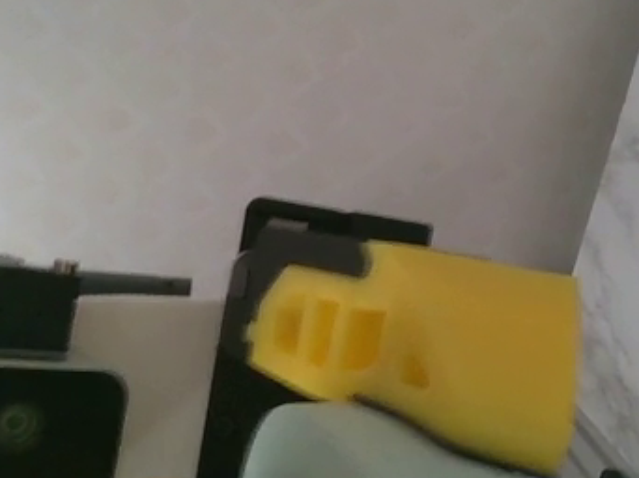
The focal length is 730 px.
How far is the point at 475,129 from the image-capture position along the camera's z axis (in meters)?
0.712

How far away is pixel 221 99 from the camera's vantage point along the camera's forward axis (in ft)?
2.159

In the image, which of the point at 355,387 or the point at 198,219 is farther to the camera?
the point at 198,219

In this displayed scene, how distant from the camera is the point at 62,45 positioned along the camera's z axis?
2.034ft

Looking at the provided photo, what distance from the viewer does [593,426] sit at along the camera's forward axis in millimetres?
651

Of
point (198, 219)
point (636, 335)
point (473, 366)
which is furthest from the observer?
point (198, 219)

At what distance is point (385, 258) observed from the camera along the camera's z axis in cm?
10.7

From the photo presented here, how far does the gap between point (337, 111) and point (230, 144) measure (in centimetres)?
10.3

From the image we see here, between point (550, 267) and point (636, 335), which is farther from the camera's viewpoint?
point (550, 267)

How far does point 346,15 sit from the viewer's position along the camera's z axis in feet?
2.141

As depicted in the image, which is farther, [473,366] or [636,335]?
[636,335]

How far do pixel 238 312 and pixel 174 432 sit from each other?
3.4 centimetres

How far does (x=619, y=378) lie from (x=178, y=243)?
41.7 centimetres

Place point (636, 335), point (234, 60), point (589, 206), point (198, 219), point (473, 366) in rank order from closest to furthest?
point (473, 366) < point (636, 335) < point (234, 60) < point (198, 219) < point (589, 206)

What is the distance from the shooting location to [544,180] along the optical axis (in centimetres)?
74.4

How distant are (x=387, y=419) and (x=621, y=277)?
0.600m

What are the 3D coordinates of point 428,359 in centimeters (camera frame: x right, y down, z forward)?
(1.4, 1.6, 9.5)

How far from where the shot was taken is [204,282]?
2.342 ft

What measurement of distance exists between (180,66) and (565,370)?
1.942 ft

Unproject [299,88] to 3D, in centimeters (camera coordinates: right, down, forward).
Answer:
(-1.7, -13.7, 66.7)

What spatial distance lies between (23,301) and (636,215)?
582mm

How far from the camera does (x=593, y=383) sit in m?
0.659

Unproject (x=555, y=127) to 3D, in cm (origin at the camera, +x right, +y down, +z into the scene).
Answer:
(24.1, -11.3, 72.7)
